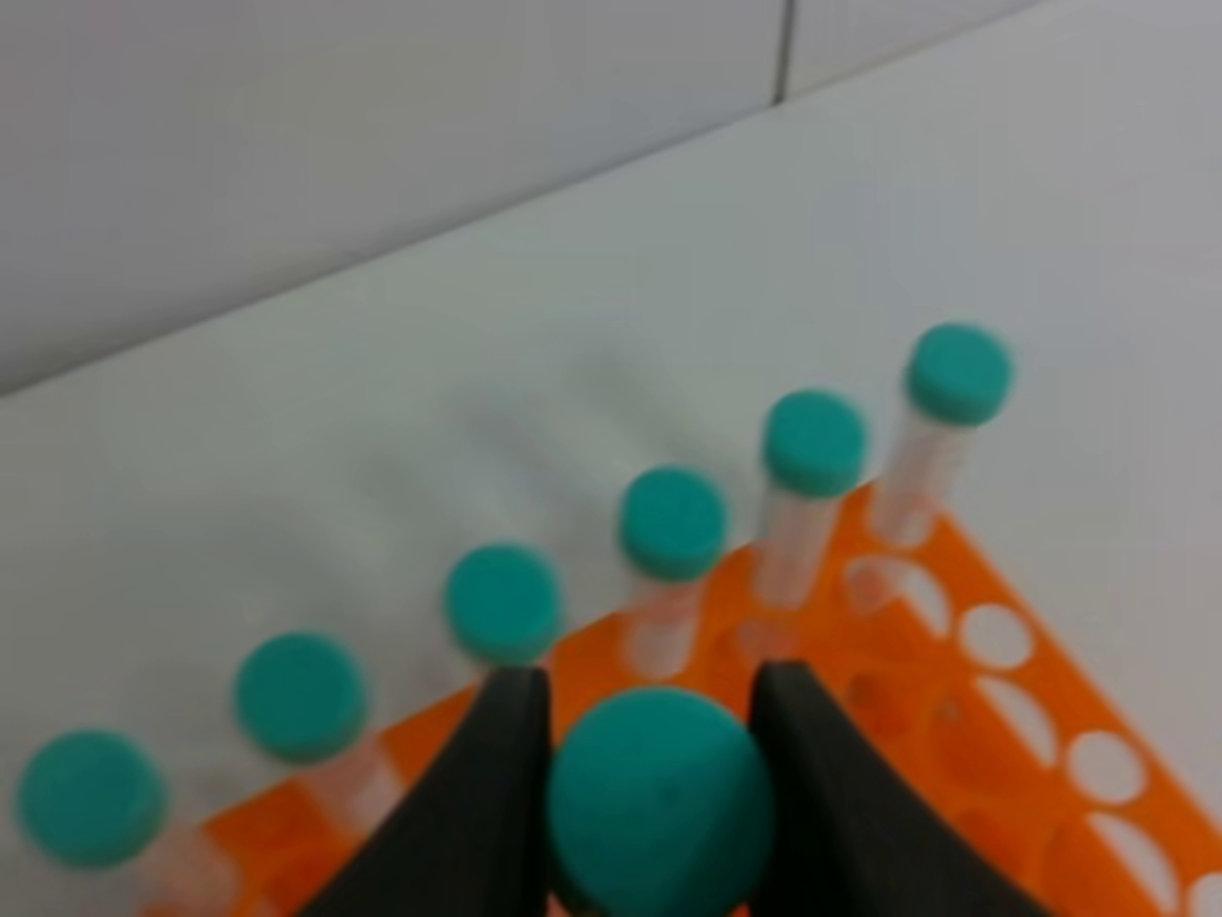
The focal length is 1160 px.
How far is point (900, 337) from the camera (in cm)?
37.5
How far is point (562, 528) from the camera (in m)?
0.34
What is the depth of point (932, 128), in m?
0.43
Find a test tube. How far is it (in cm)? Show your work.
Position in the image: (659, 805)
Endpoints: (547, 801), (774, 801)
Size in the image = 774 - 547 = 227 px
Real size: about 1.9 cm
Distance from the camera = focal length * real size / size in the image = 1160 * 1.9 / 227 = 9.7 cm
